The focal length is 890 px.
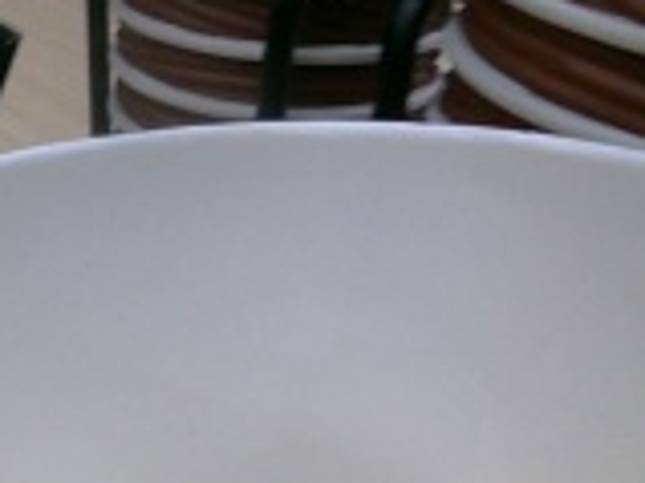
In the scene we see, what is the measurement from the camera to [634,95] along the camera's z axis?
0.131m

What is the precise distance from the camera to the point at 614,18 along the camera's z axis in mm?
129

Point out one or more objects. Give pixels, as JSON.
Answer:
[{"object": "single brown cup", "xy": [290, 436]}]

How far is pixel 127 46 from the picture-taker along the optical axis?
21.3 cm

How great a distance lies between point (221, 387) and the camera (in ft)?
0.336

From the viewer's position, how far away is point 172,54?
0.663 ft

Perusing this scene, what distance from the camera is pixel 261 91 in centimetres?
19.0

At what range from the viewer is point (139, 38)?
0.208 metres
